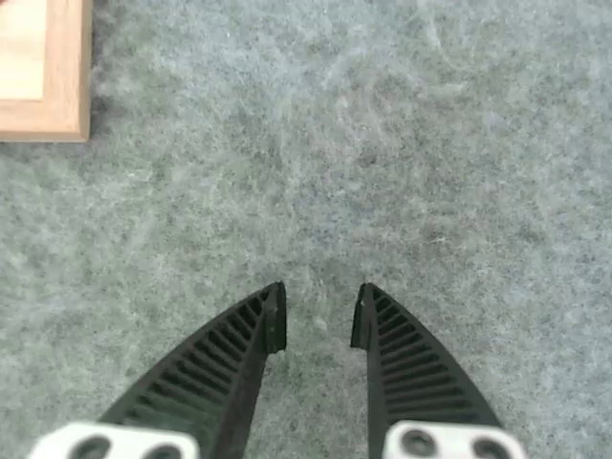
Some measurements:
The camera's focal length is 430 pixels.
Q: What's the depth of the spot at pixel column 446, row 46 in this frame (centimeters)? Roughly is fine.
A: Depth: 16 cm.
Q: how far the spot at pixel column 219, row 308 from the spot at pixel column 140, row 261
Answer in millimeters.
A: 29 mm
